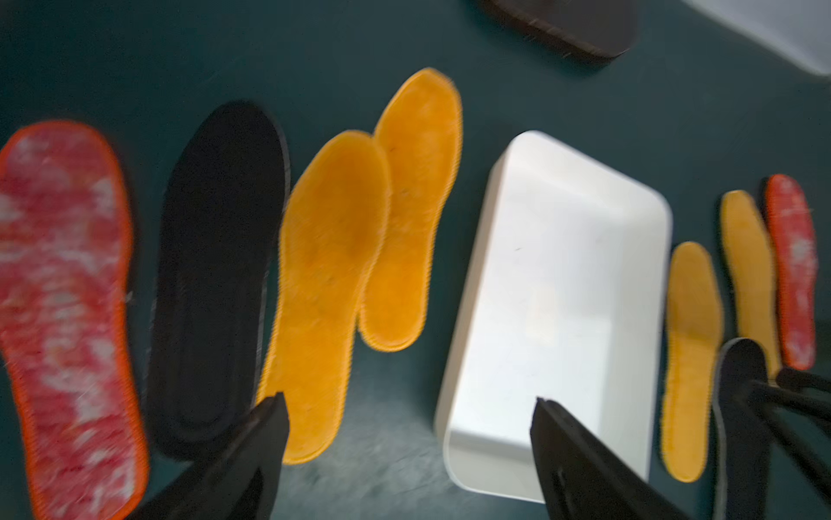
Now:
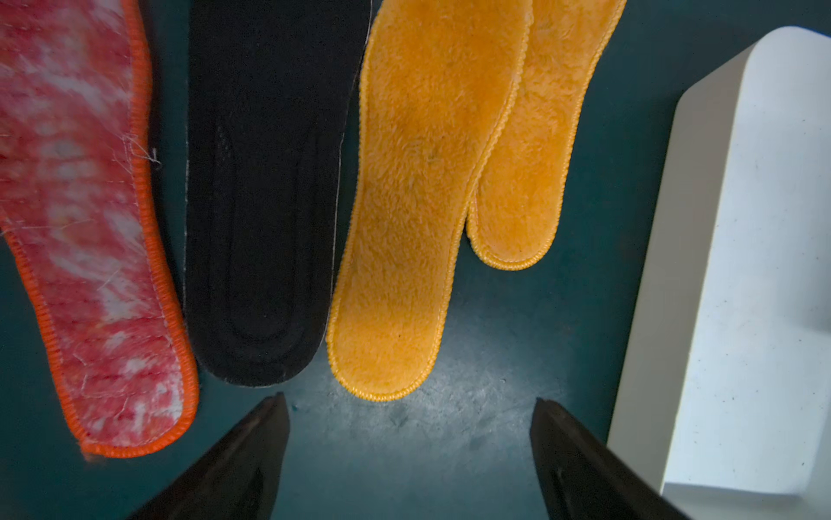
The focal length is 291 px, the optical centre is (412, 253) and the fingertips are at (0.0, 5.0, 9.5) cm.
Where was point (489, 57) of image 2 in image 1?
[365, 215]
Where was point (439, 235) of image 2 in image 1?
[337, 332]
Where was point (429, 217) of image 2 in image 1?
[330, 321]
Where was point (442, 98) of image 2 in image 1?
[335, 242]
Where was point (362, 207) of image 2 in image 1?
[280, 319]
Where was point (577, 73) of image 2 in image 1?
[427, 217]
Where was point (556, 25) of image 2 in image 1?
[410, 191]
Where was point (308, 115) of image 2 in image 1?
[243, 260]
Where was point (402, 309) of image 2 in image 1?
[311, 389]
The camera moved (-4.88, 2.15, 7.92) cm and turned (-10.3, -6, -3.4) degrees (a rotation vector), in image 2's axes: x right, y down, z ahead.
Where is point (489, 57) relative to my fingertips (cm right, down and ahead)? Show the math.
Match in image 1: (365, 215)
Lens distortion: small, but non-square pixels can throw off triangulation
Depth by eye ≈ 14.3 cm
Right of the camera ≈ 3.8 cm
Down from the camera ≈ -9.0 cm
Offset = (right, down, depth) − fingertips = (3.8, -9.0, 14.3) − (0.0, 5.0, 9.5) = (3.8, -14.0, 4.8) cm
Between the fingers? no
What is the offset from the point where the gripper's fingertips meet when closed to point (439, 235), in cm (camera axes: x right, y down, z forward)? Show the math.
Match in image 1: (337, 332)
Lens distortion: small
Corrected for the turn = (337, 332) rotated by (10.3, 6, 3.4) degrees = (368, 273)
Shift in x = 368 − 439 = -71 px
Pixels from centre = 368 − 412 = -44 px
Depth = (focal length × move right − pixels from centre × move ahead) ÷ shift = (291 × (-4.88) − (-44) × 7.92) ÷ (-71) = (-1420.08 − (-348.48)) ÷ (-71) = -1071.6 ÷ (-71) = 15.1 cm
Right of the camera = (x − centre x) × depth ÷ focal length = (439 − 412) × 15.1 ÷ 291 = 1.4 cm
Down from the camera = (y − centre y) × depth ÷ focal length = (235 − 253) × 15.1 ÷ 291 = -0.9 cm
Offset = (right, down, depth) − fingertips = (1.4, -0.9, 15.1) − (0.0, 5.0, 9.5) = (1.4, -5.9, 5.6) cm
Between the fingers? no
